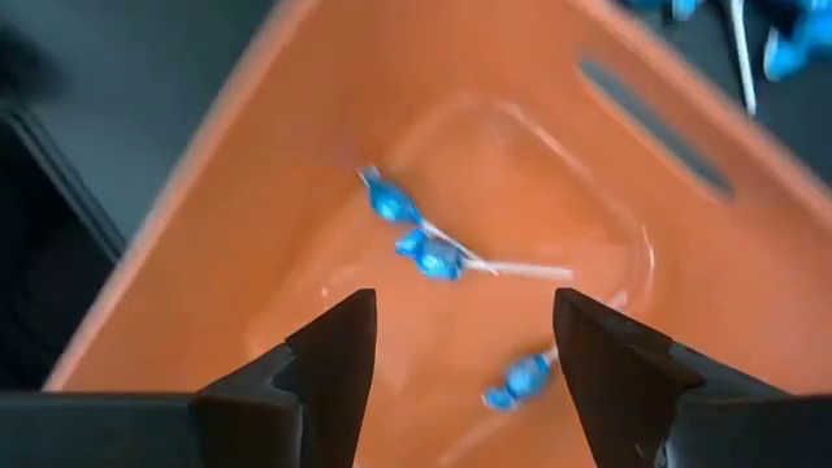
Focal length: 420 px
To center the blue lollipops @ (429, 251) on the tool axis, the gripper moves 0.01 metres left and 0.03 metres down.
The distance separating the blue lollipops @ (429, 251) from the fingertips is 0.11 metres.
